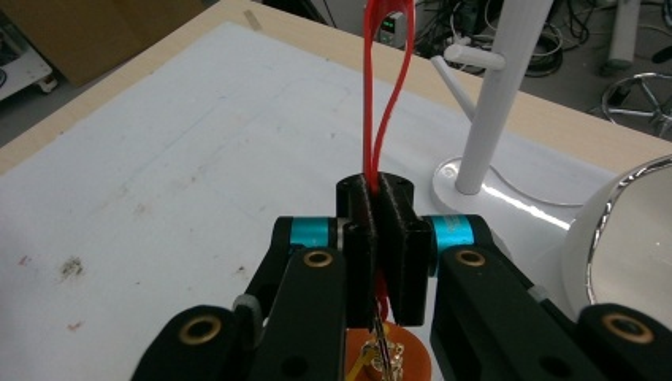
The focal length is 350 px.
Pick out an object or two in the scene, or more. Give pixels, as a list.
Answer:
- orange ornament [389,359]

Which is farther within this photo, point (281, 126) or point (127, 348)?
point (281, 126)

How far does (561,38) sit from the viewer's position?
1.310m

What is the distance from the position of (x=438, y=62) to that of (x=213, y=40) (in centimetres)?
36.1

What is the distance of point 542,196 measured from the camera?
0.901 feet

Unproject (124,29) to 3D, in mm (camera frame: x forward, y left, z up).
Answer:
(1510, 933, 709)

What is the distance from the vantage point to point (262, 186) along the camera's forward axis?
0.321 meters

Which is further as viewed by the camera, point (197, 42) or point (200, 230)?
point (197, 42)

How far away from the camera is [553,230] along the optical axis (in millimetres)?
251

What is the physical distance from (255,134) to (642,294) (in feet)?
1.105

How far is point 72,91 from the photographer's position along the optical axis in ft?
4.916

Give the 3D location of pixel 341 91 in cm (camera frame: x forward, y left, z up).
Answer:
(37.9, -0.7, 10.8)

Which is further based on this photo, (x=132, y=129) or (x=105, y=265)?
(x=132, y=129)

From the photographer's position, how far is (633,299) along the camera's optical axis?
0.217 meters

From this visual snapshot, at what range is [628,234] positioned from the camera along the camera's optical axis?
0.217 metres

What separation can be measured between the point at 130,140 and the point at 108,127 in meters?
0.043

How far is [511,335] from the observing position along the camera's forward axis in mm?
51

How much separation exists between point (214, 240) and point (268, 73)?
21.8cm
